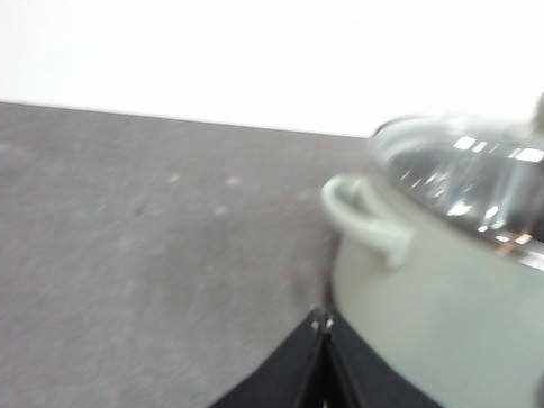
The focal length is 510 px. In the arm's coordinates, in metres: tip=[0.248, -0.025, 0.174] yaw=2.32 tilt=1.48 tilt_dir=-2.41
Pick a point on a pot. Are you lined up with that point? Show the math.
Pot: at (483, 324)
Where the gripper would land if it went straight down: below the picture
Offset right in the picture ~ 0.098 m
Offset up in the picture ~ 0.111 m
Picture right, in the arm's axes = (cos(yaw), sin(yaw)) = (cos(2.32), sin(2.32)) = (-0.681, 0.732)
Picture up, in the arm's axes = (-sin(yaw), cos(yaw)) = (-0.732, -0.681)
Move = offset right * picture right + offset up * picture up = 0.098 * (-0.681, 0.732) + 0.111 * (-0.732, -0.681) = (-0.148, -0.004) m
Target = tip + move = (0.248, -0.025) + (-0.148, -0.004) = (0.100, -0.029) m
Distance to move = sqrt((-0.148)**2 + (-0.004)**2) = 0.148 m
Lined up (within 0.02 m)? 0.148 >= 0.02, so no
